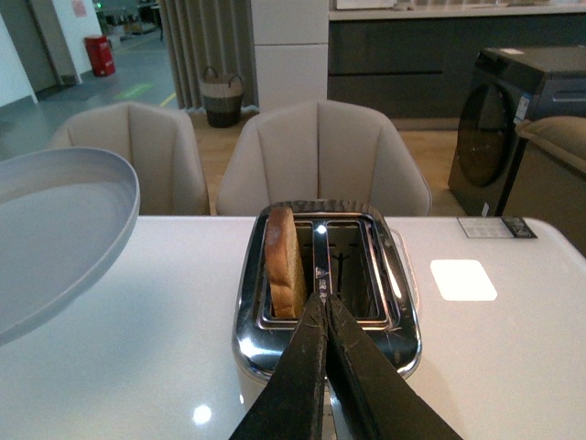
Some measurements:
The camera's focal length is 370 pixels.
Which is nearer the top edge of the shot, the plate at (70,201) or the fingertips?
the plate at (70,201)
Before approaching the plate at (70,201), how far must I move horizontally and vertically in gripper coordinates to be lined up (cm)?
left: 20.0 centimetres, down: 6.9 centimetres
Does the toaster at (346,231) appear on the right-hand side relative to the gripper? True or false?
true
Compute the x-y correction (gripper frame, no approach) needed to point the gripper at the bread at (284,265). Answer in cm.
left: 1.6 centimetres, down: 10.8 centimetres
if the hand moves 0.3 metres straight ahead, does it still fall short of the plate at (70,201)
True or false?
false
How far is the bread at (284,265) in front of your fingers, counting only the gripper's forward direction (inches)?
about 6.5 inches
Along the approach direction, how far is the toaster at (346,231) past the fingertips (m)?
about 0.278 metres
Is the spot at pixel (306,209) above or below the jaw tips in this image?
above
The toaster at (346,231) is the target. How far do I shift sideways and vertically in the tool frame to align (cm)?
right: 5.1 centimetres, down: 14.4 centimetres
